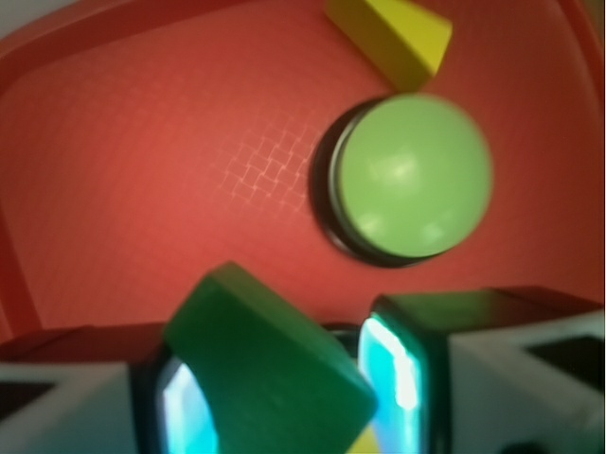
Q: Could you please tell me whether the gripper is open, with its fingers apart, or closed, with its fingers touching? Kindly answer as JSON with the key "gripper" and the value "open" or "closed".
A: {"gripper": "open"}
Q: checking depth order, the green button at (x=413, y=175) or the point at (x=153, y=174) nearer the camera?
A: The green button at (x=413, y=175)
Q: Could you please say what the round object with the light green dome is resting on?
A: in the red tray
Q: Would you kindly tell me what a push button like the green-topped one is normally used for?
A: pressing to trigger something
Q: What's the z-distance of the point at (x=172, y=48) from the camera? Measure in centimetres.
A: 15 cm
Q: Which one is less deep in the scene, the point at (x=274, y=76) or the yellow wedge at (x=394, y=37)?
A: The yellow wedge at (x=394, y=37)
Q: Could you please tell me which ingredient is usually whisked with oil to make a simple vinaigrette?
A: vinegar
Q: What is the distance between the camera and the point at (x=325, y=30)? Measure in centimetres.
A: 16 cm
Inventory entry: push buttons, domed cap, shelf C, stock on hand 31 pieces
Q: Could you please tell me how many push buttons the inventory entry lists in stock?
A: 31 pieces
